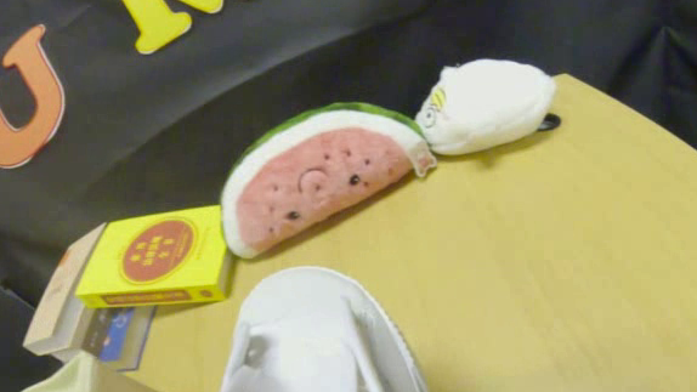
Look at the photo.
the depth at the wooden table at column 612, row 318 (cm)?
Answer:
27.0
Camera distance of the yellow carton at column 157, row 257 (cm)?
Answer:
54.5
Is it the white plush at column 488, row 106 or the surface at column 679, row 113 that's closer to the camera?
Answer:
white plush at column 488, row 106
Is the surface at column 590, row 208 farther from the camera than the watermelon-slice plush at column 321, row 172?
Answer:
No
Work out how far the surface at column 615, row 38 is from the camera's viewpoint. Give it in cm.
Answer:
70.4
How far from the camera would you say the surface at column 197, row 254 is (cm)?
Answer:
54.2
